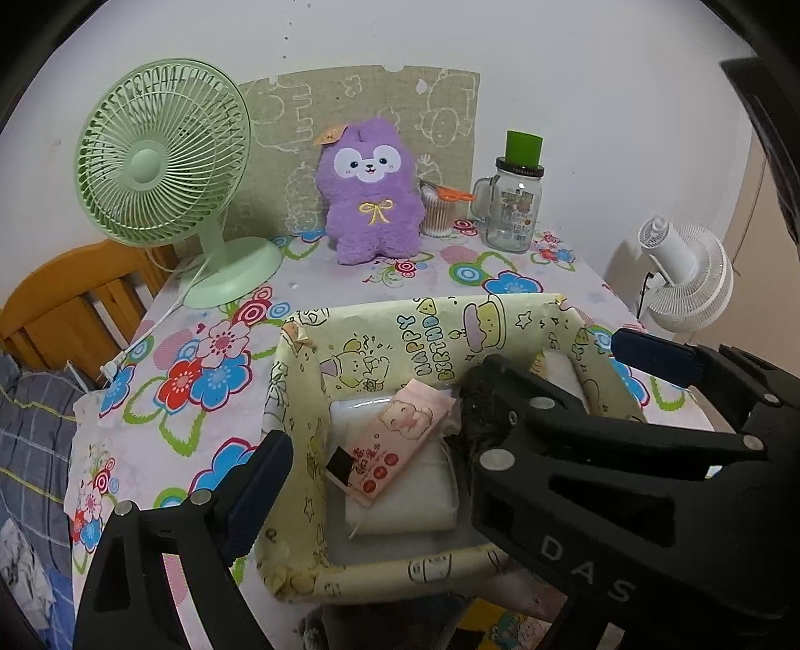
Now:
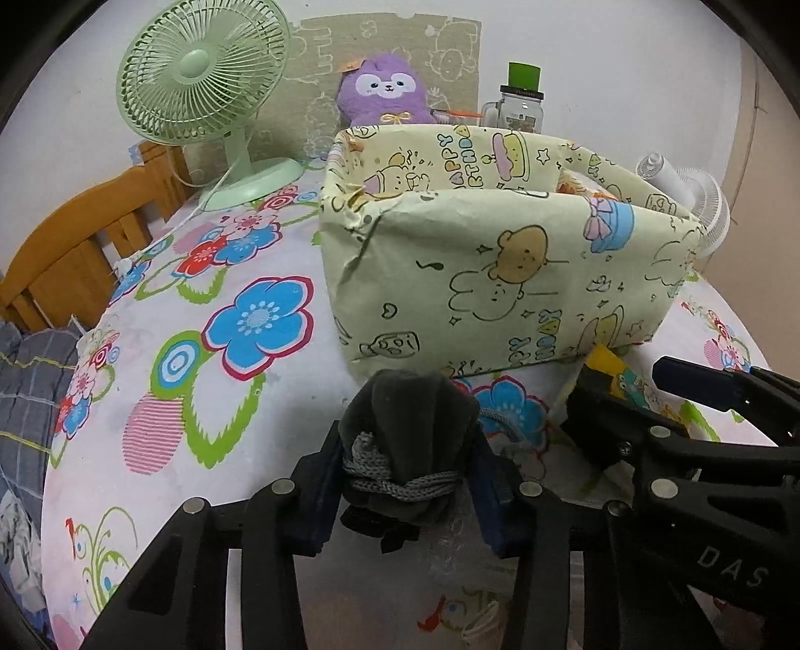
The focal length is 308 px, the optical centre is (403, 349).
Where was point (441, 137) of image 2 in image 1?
[401, 319]
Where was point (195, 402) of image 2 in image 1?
hidden
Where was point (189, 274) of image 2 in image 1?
[170, 408]
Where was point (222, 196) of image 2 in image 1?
[199, 292]
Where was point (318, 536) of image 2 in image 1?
on the gripper
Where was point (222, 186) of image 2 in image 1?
[199, 279]
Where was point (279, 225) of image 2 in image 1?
[249, 357]
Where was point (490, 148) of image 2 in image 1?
[460, 323]
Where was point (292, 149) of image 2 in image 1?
[273, 224]
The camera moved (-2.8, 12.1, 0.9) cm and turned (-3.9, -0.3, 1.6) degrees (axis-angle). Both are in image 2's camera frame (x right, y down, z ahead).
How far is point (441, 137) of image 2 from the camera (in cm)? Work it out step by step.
In image 1: (401, 319)
Lens distortion: too large to triangulate
Depth by eye ≈ 18.2 cm
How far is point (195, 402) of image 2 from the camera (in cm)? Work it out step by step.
In image 1: hidden, so can't triangulate
Depth by eye ≈ 14.9 cm
